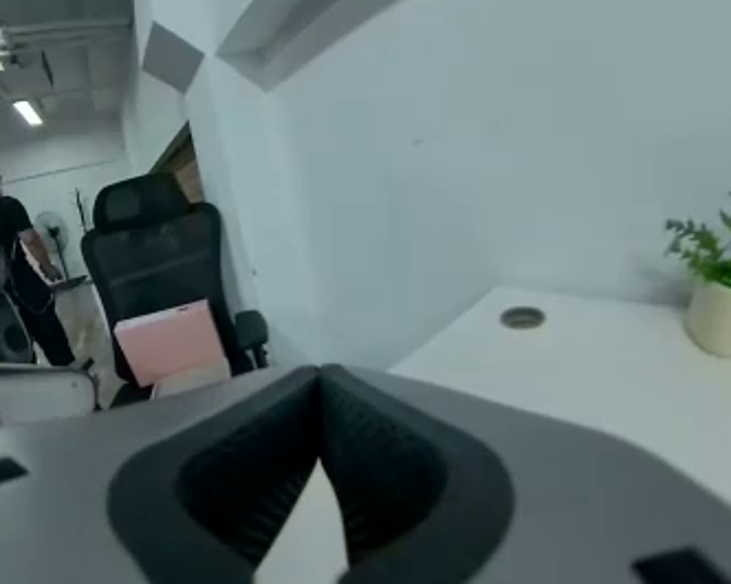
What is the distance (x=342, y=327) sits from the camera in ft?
3.632

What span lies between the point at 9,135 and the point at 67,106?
97.2 cm

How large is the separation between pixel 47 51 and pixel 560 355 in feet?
14.704

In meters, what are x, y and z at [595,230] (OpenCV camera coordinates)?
(0.349, -0.075, 0.458)

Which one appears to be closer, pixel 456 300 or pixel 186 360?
pixel 456 300

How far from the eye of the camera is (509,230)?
1.845 ft

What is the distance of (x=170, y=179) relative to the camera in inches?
38.52

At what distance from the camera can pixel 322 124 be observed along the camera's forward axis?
79.8 cm

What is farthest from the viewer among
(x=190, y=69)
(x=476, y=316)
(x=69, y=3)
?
(x=69, y=3)

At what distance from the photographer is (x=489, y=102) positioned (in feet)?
1.582

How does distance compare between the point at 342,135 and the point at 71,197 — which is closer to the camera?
the point at 342,135

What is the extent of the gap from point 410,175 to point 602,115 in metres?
0.377

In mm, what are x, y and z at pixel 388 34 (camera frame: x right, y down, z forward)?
(63, -510, 540)

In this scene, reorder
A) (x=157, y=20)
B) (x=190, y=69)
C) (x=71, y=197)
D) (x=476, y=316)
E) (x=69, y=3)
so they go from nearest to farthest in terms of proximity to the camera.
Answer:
(x=476, y=316), (x=157, y=20), (x=190, y=69), (x=69, y=3), (x=71, y=197)

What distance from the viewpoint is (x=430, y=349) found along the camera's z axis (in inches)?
19.13

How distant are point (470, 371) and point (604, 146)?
0.357m

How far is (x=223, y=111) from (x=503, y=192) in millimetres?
844

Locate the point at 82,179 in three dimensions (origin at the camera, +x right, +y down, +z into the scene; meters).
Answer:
(-4.092, -1.414, 3.577)

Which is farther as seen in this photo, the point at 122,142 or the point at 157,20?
the point at 122,142

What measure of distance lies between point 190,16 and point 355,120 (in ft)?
2.220

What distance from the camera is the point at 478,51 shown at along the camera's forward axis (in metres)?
0.448

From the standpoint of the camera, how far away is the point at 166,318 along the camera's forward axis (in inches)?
38.52

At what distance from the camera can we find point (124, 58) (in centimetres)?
253.4
